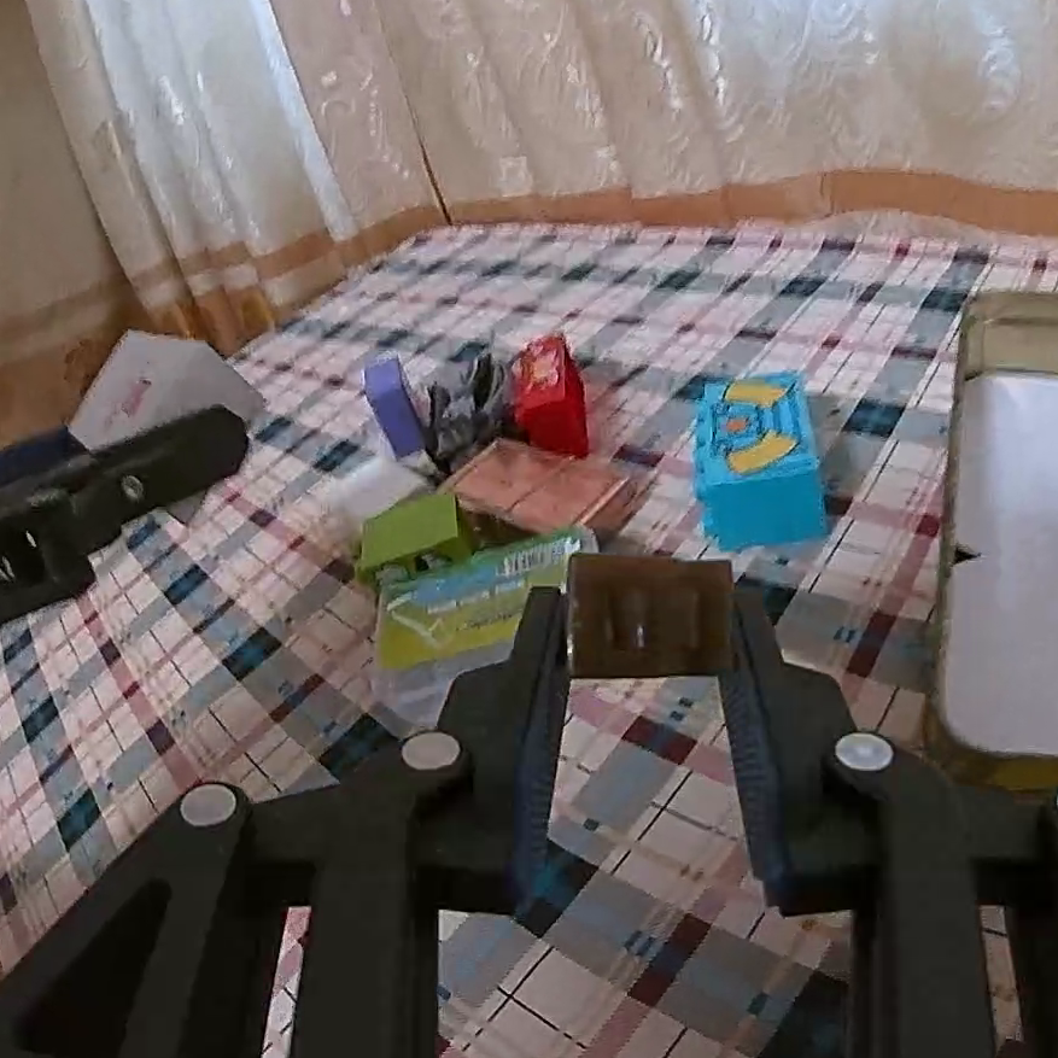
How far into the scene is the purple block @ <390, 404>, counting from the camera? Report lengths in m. 0.345 m
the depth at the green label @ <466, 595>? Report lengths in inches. 9.1 in
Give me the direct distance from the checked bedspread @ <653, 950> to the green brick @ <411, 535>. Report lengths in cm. 16.3 cm
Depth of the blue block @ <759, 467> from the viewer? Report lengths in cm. 24.3 cm
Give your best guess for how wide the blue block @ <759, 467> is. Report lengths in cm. 4.5 cm
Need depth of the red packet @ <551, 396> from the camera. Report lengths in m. 0.310 m
